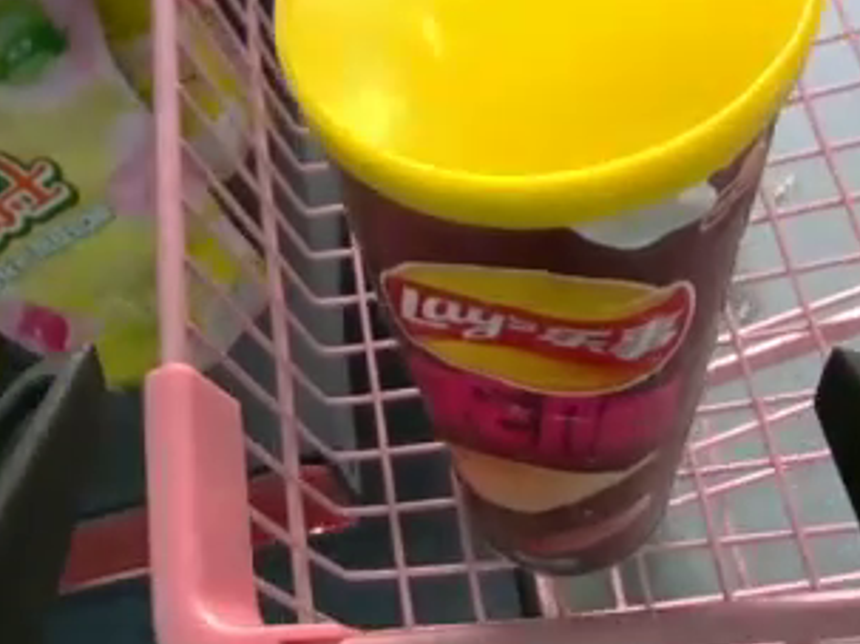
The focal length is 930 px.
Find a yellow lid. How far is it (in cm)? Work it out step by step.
Pixel: (543, 43)
Edge pixels: (285, 62), (801, 62)
Apparent size = 801 - 285 = 516 px
Physical size: about 6.1 cm
Distance = focal length * physical size / apparent size = 930 * 6.1 / 516 = 11.0 cm
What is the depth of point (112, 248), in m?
0.412
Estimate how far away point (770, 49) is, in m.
0.102
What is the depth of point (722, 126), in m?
0.103
